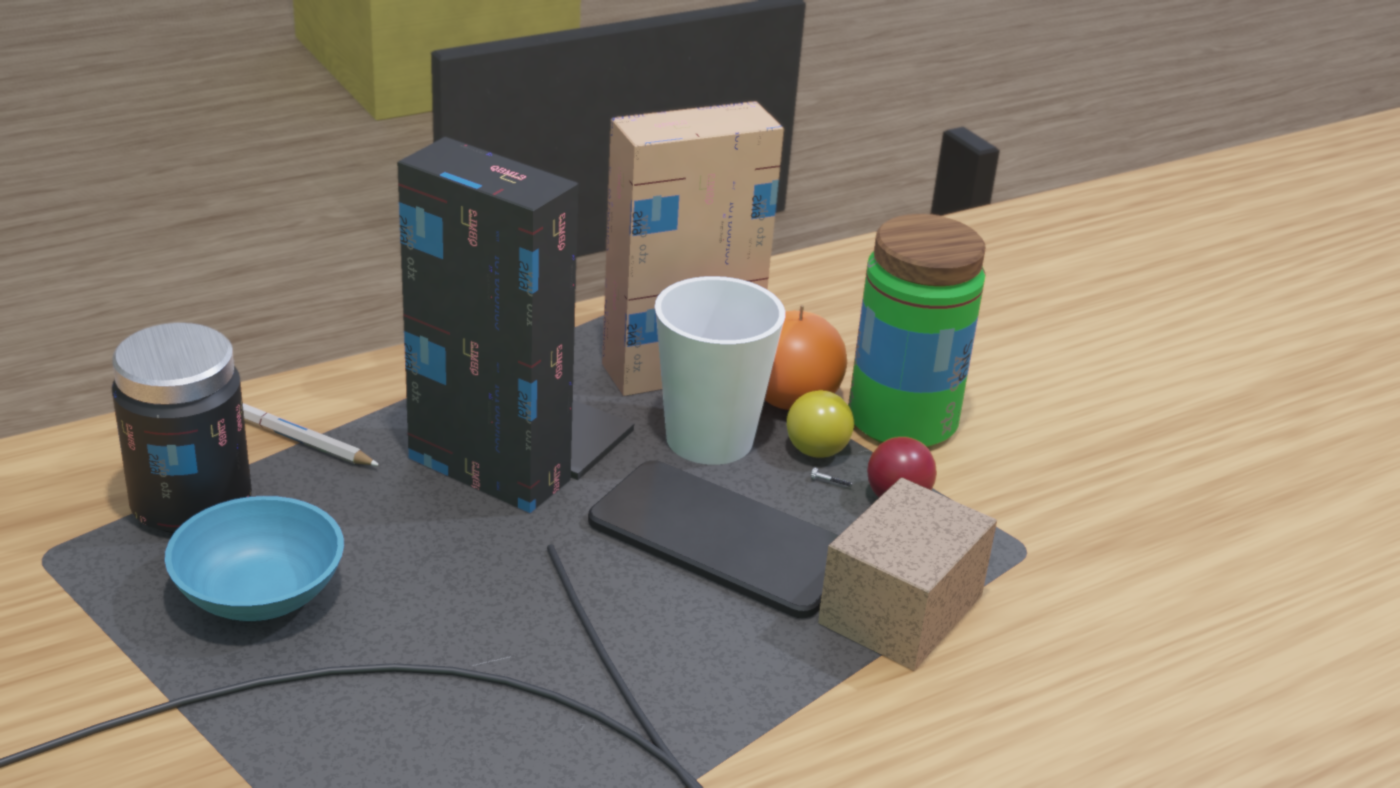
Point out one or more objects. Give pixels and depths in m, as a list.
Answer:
- phone [718, 536]: 0.929 m
- bolt [828, 478]: 0.988 m

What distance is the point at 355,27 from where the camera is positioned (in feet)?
9.18

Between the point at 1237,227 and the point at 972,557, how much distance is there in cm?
55.4

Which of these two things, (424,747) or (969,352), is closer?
(424,747)

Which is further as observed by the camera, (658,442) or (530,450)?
(658,442)

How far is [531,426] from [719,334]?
152mm

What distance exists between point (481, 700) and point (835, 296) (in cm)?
45.9

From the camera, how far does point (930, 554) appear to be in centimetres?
85.5

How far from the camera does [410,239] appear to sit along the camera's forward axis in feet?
2.95

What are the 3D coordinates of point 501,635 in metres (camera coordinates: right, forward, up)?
(-0.101, 0.864, -0.123)

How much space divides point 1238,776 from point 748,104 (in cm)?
47.1

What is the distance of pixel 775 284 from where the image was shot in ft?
3.88

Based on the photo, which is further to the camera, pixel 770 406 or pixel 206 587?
pixel 770 406

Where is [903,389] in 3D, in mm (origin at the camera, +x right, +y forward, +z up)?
(120, 997, 3)

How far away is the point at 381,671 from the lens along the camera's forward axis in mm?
834

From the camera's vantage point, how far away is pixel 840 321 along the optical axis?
1147 millimetres

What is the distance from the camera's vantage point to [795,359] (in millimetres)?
1015

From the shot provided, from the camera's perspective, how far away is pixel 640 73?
236.8cm
